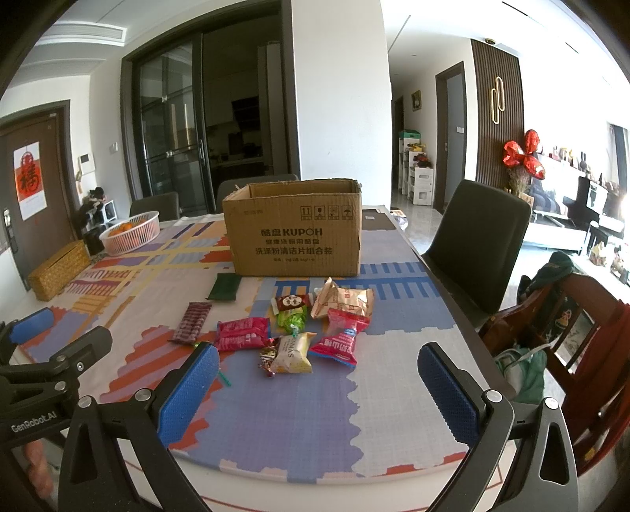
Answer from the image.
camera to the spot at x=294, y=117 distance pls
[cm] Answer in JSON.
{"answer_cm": 130.4}
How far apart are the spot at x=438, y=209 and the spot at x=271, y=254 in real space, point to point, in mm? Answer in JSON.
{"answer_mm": 3576}
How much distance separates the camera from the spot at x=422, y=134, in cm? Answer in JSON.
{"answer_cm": 334.4}
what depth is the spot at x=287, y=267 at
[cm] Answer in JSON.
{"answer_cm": 42.9}
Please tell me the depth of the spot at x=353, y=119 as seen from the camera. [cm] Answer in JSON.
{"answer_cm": 129.6}
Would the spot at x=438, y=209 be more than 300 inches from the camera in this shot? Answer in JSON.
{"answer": false}
